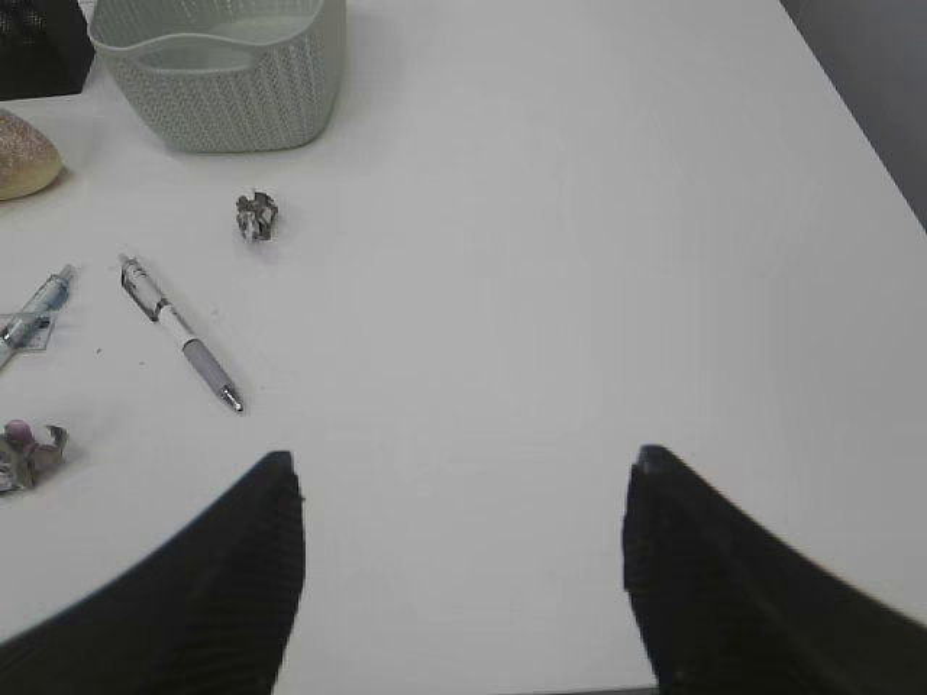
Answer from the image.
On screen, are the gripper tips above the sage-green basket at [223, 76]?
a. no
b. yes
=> a.
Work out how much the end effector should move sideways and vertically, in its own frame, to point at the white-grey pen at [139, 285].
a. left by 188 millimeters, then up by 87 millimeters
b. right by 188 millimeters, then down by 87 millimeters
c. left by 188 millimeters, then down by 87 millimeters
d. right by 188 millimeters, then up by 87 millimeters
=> c.
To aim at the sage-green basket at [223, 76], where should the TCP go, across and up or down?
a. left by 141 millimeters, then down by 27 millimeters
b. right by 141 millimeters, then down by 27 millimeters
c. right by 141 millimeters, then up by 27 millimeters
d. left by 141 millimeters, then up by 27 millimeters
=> d.
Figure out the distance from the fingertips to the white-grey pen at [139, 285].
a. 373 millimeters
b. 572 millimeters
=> a.
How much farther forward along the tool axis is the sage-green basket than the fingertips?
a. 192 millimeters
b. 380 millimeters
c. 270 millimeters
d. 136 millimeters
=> b.
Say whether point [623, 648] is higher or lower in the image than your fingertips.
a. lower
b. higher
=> a.
